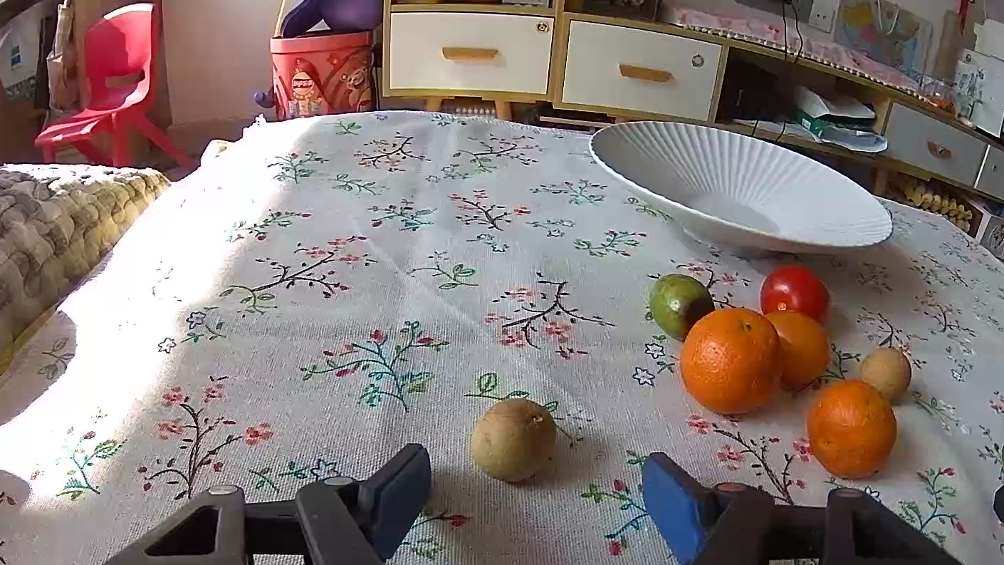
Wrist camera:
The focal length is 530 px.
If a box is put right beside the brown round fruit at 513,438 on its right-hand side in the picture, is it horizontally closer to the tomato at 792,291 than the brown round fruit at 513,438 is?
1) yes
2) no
1
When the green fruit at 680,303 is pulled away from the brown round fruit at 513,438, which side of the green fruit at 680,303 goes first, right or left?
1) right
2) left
1
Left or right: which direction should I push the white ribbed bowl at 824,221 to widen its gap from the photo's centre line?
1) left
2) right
2
